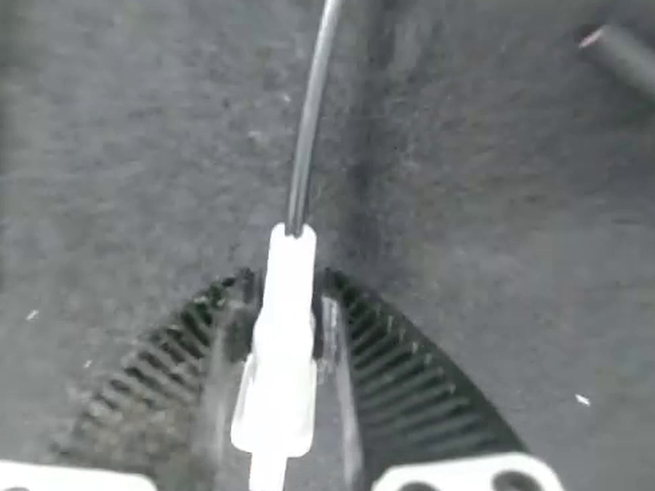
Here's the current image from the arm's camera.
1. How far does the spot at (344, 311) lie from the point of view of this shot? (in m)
0.119
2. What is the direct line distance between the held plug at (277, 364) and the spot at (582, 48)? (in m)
0.079
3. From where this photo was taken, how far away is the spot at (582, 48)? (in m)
0.109
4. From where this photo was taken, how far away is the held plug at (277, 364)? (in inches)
4.5
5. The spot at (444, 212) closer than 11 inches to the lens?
yes
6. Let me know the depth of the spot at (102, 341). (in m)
0.156
